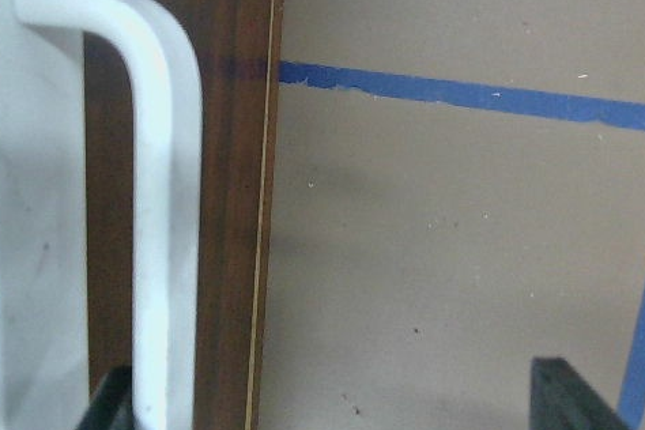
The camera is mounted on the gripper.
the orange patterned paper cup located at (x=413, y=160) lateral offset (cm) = Not in the image.
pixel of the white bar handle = (x=169, y=226)
